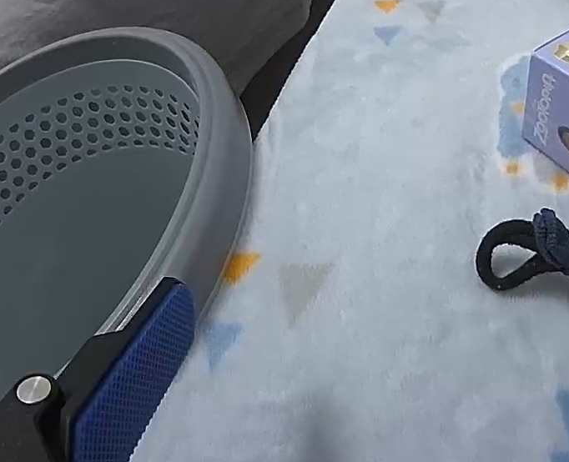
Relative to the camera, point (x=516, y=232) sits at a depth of 15.4 cm.
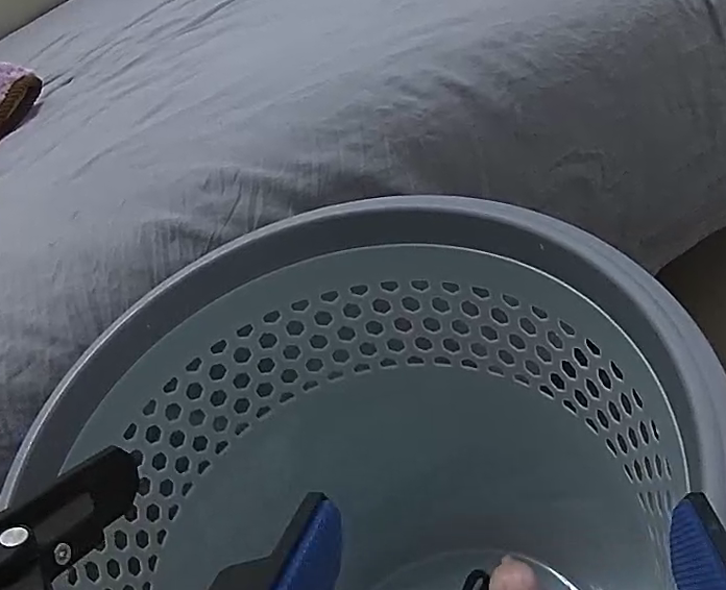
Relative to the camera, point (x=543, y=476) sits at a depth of 31.4 cm.
